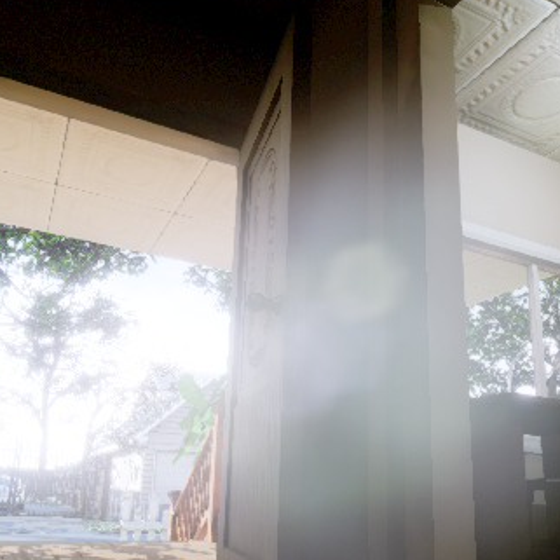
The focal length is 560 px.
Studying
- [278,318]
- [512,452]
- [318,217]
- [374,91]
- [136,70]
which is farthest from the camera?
[136,70]

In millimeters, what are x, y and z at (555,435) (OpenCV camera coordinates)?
(1434, 820, 2863)

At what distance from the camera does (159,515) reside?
72.7ft

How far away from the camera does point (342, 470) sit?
1925mm

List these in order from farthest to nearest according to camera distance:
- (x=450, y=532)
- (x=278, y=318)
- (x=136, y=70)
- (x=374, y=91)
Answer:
(x=136, y=70), (x=374, y=91), (x=278, y=318), (x=450, y=532)

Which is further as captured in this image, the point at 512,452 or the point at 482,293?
the point at 482,293

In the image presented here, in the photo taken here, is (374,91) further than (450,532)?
Yes

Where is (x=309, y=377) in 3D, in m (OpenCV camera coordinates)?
(0.12, 0.41, 2.28)

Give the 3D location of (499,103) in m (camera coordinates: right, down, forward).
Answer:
(1.35, -1.05, 3.71)

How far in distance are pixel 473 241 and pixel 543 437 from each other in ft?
4.24

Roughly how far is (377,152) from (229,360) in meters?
1.10

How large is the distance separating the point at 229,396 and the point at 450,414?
1113mm

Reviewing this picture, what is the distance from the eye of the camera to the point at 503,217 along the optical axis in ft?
12.5

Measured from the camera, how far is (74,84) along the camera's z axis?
2.70 metres

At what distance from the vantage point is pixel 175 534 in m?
5.11

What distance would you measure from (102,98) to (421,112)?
154 cm

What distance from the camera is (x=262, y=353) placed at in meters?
2.09

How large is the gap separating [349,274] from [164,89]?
4.76ft

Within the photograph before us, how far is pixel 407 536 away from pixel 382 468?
0.21 m

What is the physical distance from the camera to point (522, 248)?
378cm

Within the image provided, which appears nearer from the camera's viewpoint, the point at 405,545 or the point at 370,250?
the point at 405,545

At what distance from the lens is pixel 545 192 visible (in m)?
4.08

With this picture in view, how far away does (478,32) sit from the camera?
3203 mm
